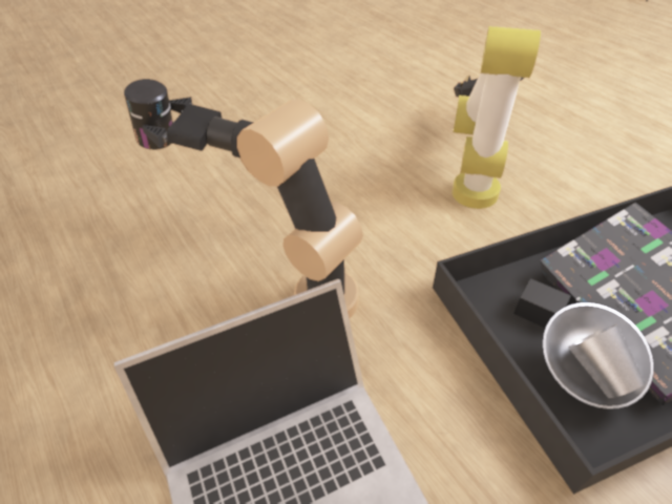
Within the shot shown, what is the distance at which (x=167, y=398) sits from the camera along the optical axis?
66.3 centimetres

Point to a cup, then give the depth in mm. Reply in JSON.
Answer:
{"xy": [609, 361], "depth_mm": 703}

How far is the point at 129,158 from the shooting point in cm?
125.3

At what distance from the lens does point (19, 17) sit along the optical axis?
1914 millimetres

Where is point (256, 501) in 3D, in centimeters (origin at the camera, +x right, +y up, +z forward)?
(-10.9, -34.2, 67.2)

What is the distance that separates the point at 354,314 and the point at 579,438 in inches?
15.92

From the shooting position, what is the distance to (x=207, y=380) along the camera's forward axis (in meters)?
0.677

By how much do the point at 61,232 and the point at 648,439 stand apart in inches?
45.73

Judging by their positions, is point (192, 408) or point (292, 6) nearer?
point (192, 408)

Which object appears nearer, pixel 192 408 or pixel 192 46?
pixel 192 408

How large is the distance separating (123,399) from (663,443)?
0.800m

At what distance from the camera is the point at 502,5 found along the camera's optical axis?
74.00 inches

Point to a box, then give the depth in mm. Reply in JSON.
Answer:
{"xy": [625, 280], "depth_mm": 832}

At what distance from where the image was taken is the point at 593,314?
793 millimetres

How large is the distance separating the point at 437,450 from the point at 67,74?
1.584 m

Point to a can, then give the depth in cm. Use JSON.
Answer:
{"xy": [148, 109], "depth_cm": 86.2}

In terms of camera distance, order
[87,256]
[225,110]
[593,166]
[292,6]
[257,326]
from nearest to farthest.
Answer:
[257,326] → [87,256] → [593,166] → [225,110] → [292,6]

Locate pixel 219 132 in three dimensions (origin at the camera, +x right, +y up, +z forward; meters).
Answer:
(-0.207, 0.213, 0.873)

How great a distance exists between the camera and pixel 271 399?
72.7cm

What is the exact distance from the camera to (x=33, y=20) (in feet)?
6.198
